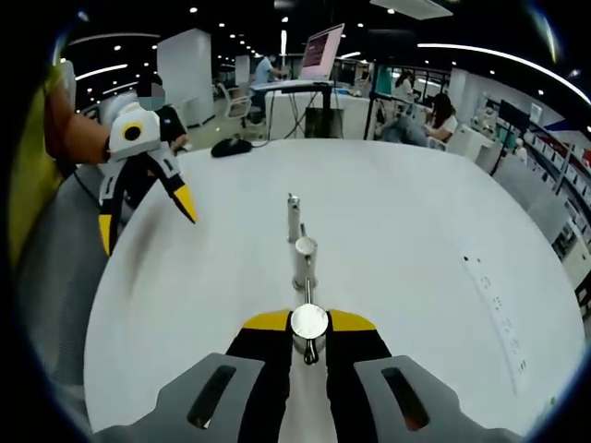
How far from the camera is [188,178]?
377mm

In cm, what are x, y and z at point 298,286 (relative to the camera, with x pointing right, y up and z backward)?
(-0.6, -6.5, -20.1)

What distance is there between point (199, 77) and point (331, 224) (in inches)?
181.64

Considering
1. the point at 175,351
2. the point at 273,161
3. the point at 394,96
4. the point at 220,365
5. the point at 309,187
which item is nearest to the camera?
the point at 220,365

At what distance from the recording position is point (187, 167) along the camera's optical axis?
0.420 meters

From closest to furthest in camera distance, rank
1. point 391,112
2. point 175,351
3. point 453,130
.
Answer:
point 175,351 → point 453,130 → point 391,112

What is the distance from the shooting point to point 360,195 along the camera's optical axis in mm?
338

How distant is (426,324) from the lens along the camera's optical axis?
0.166m

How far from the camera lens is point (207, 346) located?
14.7 centimetres

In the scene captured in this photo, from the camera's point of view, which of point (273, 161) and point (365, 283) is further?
point (273, 161)

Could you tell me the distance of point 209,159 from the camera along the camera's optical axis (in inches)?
17.64

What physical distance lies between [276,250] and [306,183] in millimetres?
166

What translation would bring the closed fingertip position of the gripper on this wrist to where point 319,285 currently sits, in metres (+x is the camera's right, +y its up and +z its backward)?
(0.012, -0.004, -0.081)

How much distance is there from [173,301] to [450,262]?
14.58 inches

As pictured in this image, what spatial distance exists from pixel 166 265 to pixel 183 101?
4.008 meters

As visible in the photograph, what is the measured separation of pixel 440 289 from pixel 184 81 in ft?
14.328

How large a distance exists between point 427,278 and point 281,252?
192 mm

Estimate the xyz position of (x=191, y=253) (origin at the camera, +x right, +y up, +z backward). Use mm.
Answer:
(-151, -37, -230)

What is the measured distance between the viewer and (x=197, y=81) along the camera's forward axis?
2797mm

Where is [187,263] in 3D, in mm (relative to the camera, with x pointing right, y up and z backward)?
(-150, -49, -218)

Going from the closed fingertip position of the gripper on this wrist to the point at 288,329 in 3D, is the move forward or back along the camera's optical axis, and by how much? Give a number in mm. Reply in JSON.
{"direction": "back", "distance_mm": 42}

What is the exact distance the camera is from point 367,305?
0.188m

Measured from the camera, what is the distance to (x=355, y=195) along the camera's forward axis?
1.107ft

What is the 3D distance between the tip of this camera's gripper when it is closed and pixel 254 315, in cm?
8.0

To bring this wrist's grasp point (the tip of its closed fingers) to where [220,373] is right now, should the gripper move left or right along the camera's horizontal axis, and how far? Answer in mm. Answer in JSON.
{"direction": "left", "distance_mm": 33}

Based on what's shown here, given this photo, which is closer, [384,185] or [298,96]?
[384,185]

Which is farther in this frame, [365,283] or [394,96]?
[394,96]
